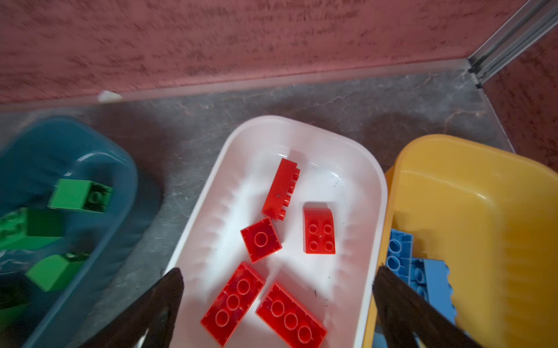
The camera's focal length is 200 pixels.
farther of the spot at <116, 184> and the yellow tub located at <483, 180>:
the spot at <116, 184>
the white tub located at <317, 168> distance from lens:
0.253 m
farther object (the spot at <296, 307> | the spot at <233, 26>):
the spot at <233, 26>
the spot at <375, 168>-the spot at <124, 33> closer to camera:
the spot at <375, 168>
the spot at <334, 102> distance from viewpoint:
0.289 m
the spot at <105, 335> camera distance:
0.061 m
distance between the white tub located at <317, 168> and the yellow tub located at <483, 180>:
0.184 m
